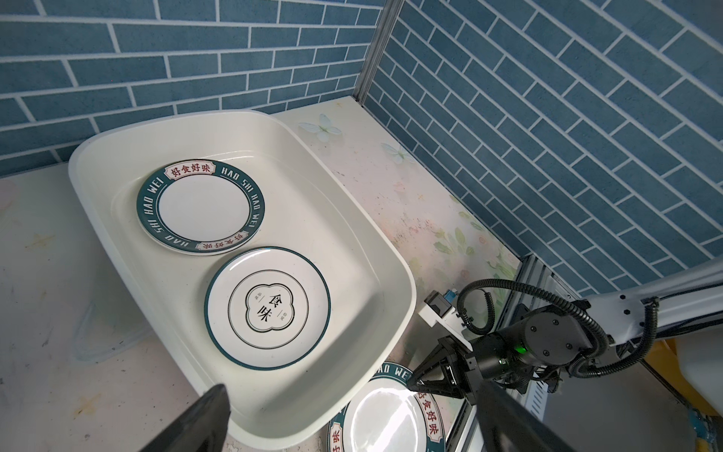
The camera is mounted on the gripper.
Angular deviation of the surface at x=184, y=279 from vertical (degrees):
89 deg
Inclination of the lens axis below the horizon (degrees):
46 deg
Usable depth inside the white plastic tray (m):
0.087 meters
